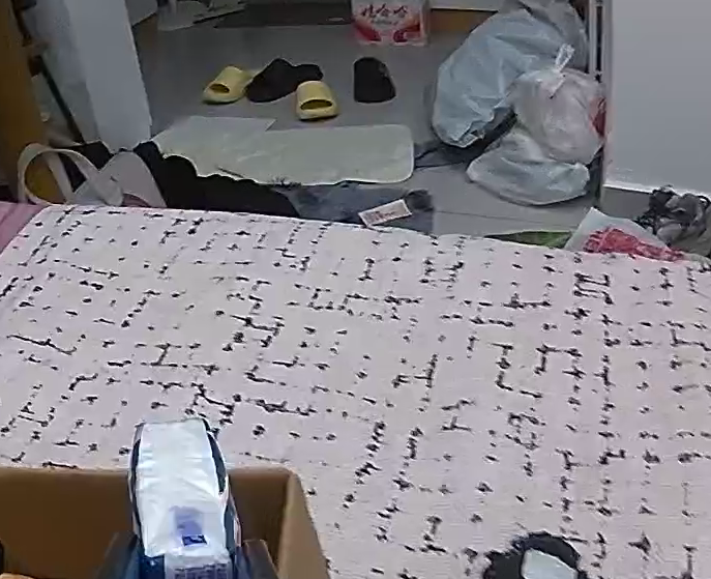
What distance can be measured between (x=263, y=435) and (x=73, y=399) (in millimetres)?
126

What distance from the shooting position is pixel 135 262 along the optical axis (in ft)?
1.907

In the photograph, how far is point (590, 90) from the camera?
57.16 inches

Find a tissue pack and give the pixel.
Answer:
(185,567)

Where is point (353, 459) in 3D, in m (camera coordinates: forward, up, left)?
(0.400, -0.088, 0.000)

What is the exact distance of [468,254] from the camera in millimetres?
551

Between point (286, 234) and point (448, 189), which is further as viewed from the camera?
point (448, 189)

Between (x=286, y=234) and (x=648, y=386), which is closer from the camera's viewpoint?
(x=648, y=386)

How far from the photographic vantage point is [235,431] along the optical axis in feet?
1.378

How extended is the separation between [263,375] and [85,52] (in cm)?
144.2

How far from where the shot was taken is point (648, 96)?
136.0cm

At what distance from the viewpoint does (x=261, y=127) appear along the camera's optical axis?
1932 mm

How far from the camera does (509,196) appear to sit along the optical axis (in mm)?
1548

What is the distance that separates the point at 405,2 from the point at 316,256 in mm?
2062

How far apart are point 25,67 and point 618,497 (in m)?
0.937

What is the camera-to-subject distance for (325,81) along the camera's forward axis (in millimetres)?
2215

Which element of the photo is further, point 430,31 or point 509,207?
point 430,31

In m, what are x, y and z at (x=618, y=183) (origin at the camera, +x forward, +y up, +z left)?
(1.463, 0.213, -0.525)
